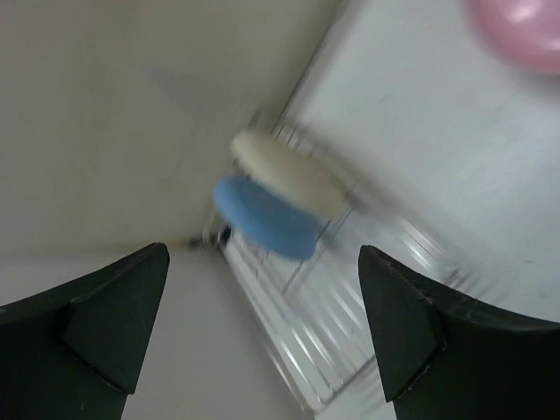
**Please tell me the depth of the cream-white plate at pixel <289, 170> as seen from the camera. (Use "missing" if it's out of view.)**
51 centimetres.

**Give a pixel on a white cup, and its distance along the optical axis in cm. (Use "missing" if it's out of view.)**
missing

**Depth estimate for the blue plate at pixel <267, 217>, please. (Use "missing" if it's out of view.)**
53 centimetres.

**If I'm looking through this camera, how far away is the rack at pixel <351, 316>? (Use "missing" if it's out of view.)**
58 centimetres.

